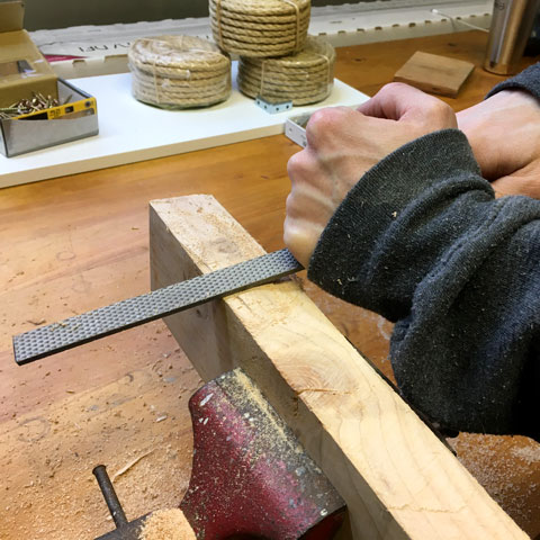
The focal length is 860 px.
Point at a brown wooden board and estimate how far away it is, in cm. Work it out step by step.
Position in the image: (434, 73)
Opposite edges: (397, 71), (468, 75)
Size in pixels = √((468 - 397)² + (75 - 71)²) = 71 px
Physical size ≈ 10.9 cm
Distance from the camera = focal length × physical size / size in pixels = 860 × 10.9 / 71 = 132.0 cm
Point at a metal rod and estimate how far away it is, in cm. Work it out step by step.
Position in the image: (109, 495)
Opposite edges: (97, 466), (123, 525)
Size in pixels = √((123 - 97)² + (525 - 466)²) = 64 px
Physical size ≈ 4.3 cm
Distance from the camera = focal length × physical size / size in pixels = 860 × 4.3 / 64 = 57.8 cm
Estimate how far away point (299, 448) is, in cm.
54.6
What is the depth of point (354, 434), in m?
0.519
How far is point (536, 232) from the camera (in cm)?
52.4
